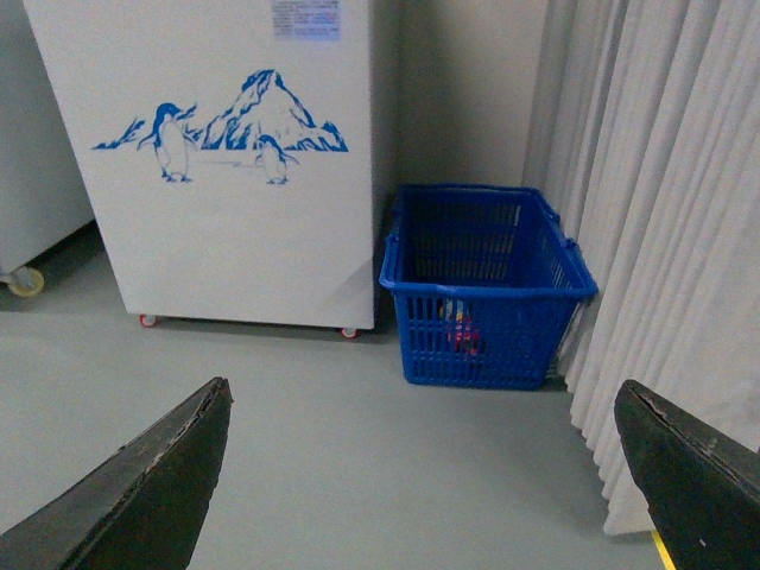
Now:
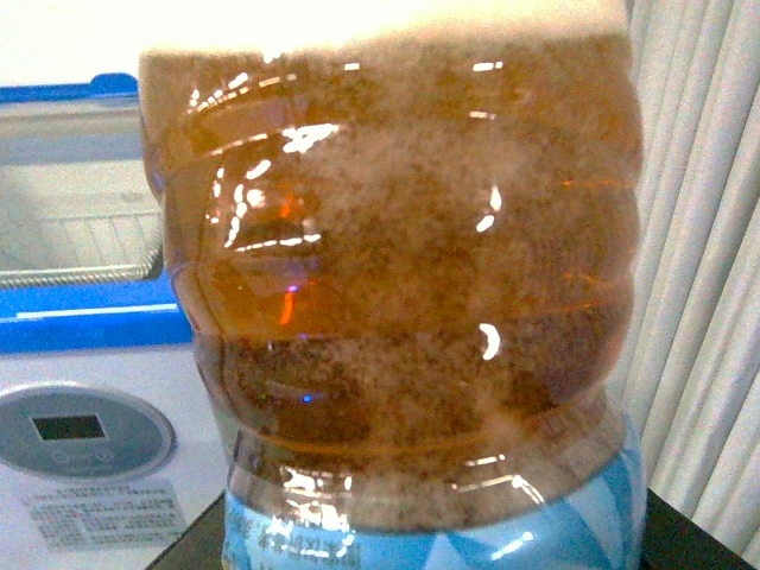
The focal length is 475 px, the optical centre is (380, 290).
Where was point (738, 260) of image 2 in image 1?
out of view
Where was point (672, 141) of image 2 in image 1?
out of view
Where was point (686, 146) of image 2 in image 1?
out of view
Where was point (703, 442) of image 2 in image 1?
out of view
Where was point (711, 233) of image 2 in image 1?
out of view
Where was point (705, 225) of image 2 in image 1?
out of view
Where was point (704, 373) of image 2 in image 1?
out of view
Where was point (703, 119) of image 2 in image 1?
out of view
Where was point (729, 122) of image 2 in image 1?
out of view
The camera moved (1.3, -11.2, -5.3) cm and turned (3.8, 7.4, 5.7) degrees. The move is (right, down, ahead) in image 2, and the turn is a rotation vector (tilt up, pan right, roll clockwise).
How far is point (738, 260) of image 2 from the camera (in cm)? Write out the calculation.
Match in image 1: out of view, so can't triangulate
Estimated depth ≈ 37.4 cm
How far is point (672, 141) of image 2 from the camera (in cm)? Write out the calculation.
Match in image 1: out of view, so can't triangulate
Estimated depth ≈ 42.4 cm
